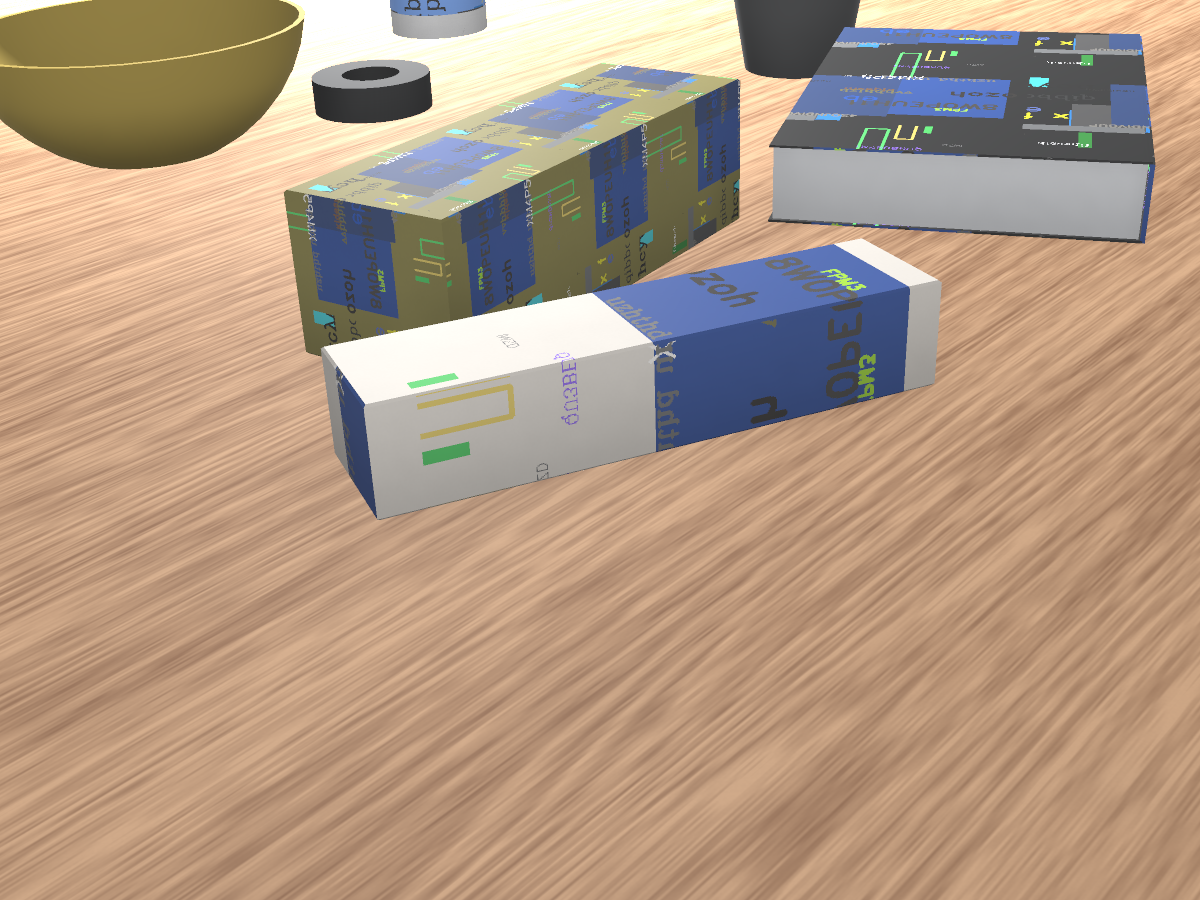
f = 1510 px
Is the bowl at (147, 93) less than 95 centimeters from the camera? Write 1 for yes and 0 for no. 1
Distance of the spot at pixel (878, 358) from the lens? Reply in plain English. The camera is 49.1 centimeters from the spot at pixel (878, 358).
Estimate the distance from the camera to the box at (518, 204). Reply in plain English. Depth: 51.8 centimeters.
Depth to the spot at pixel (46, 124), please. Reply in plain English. Maybe 71.7 centimeters.
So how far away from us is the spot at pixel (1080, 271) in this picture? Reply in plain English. Depth: 59.1 centimeters.
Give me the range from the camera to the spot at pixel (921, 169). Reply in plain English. 62.8 centimeters from the camera.
